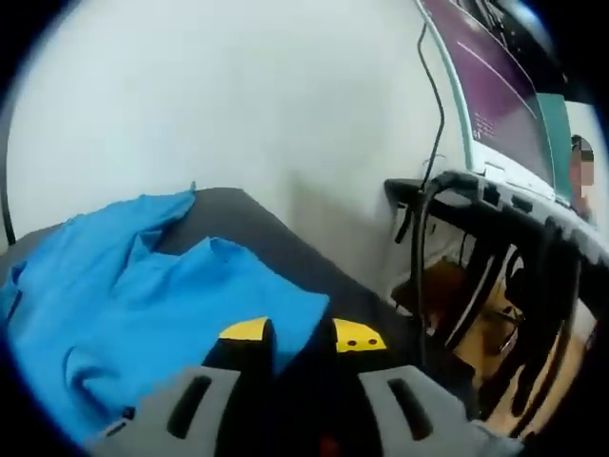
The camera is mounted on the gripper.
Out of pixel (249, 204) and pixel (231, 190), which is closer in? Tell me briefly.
Pixel (249, 204), I think.
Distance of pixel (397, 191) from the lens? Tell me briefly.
Roughly 92.3 centimeters from the viewpoint.
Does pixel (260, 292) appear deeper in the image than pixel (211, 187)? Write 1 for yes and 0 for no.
0
